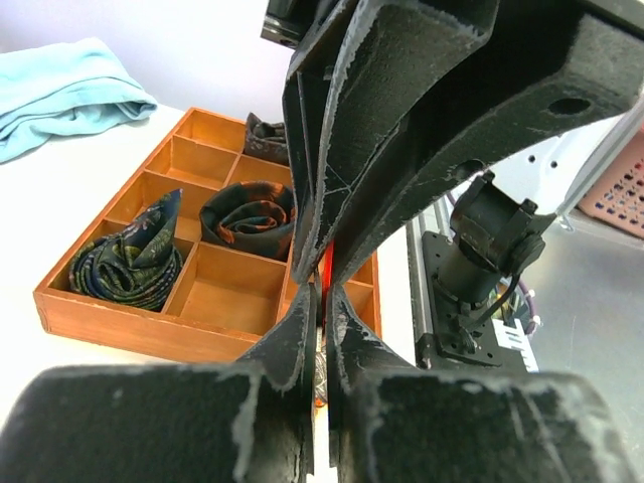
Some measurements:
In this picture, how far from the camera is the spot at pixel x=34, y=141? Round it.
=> Roughly 44 centimetres from the viewpoint.
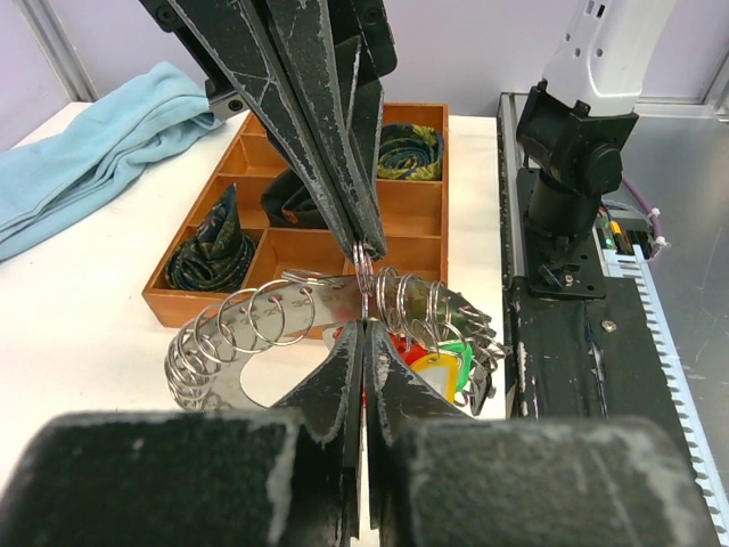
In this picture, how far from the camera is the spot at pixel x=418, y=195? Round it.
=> Roughly 47 centimetres from the viewpoint.
